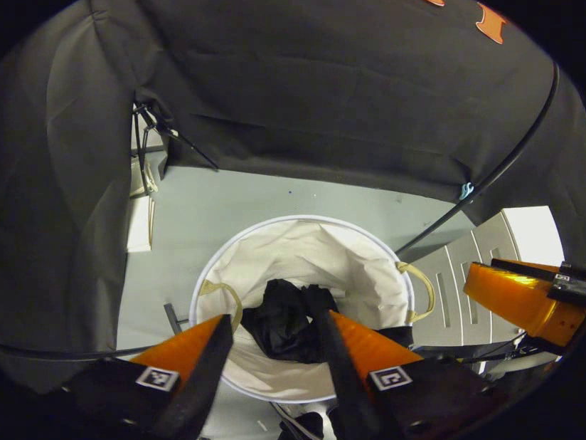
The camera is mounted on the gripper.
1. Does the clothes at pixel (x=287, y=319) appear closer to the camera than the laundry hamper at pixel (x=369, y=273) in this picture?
Nope.
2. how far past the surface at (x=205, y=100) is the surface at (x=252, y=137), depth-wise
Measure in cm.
Around 18.4cm, I think.
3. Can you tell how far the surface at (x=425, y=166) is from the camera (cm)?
Estimated at 93.6cm.
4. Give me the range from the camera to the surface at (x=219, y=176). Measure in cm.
104.0cm, roughly.
